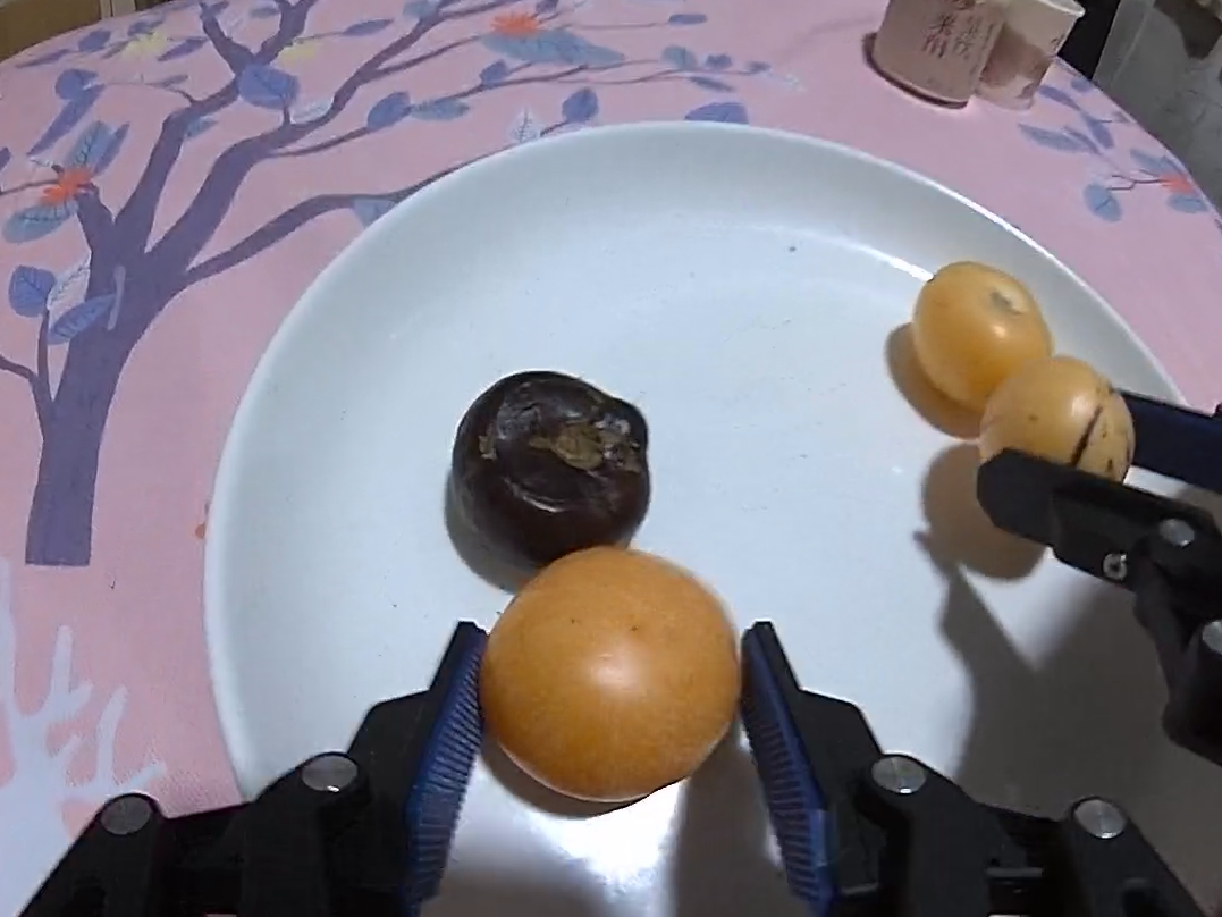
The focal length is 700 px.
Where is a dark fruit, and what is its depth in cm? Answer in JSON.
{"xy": [550, 468], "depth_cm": 12.9}
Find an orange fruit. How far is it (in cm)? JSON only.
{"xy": [609, 689], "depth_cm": 9.8}
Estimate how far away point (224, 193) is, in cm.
20.5
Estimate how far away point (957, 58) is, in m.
0.30
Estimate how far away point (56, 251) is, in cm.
18.7
